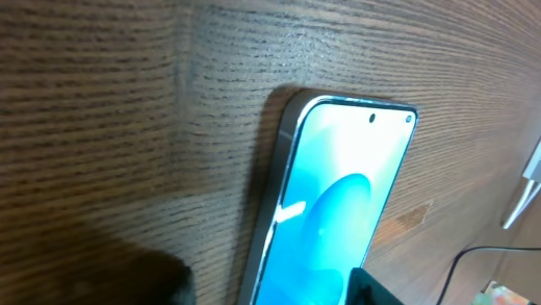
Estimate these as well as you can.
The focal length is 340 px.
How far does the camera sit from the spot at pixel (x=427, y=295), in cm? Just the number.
33.7
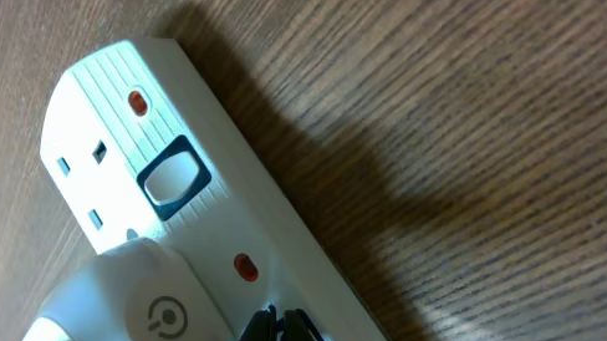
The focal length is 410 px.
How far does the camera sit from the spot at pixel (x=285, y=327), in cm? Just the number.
8.2
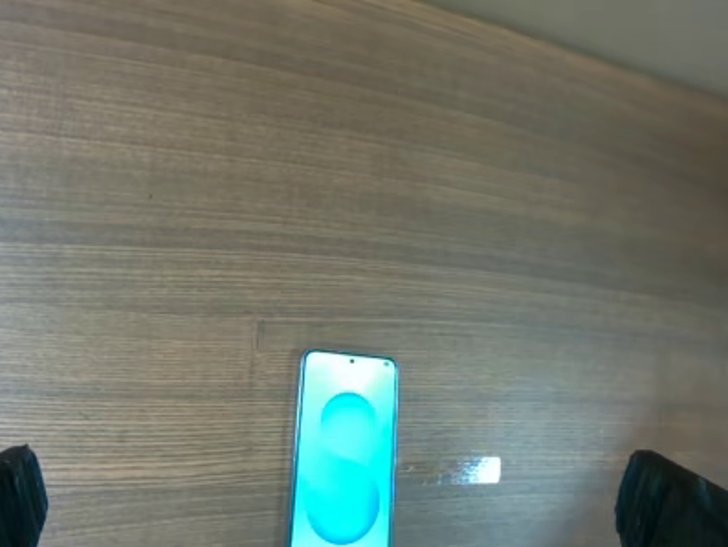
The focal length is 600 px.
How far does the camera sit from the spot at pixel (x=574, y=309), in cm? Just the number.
50.6
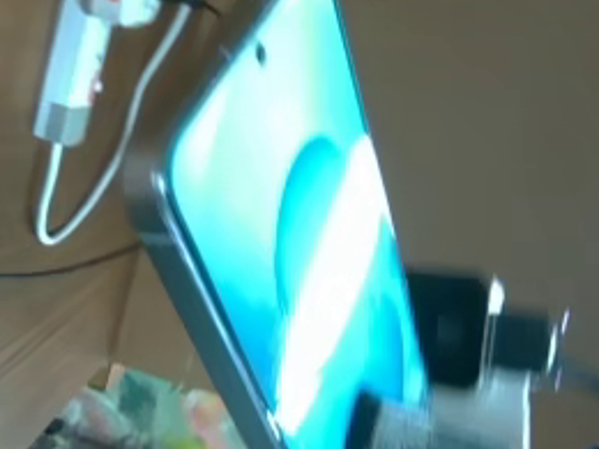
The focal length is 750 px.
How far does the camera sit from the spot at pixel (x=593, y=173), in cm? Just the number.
92.7
